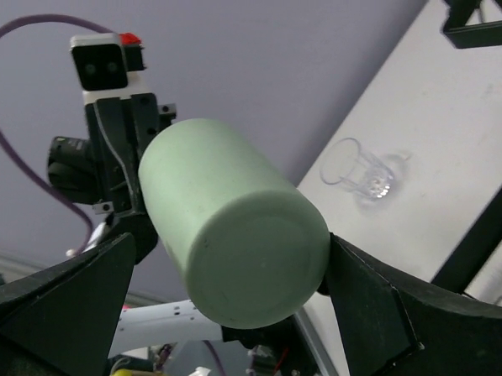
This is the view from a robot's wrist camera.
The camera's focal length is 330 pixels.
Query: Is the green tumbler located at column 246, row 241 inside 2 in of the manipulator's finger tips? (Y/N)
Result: Y
